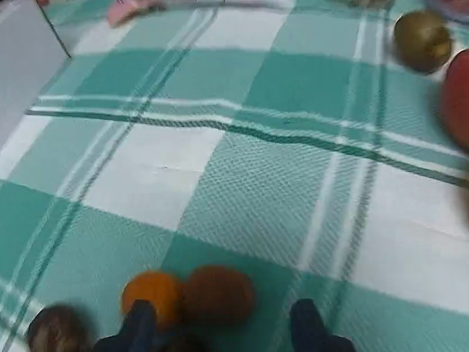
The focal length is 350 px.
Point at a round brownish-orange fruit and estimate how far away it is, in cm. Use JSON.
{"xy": [217, 295], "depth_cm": 14.2}
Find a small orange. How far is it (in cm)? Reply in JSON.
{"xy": [158, 288], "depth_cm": 15.2}
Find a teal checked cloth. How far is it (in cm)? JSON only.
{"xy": [273, 146], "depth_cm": 20.5}
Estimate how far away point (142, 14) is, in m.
0.354
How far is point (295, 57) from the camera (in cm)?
24.8
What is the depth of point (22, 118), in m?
0.301
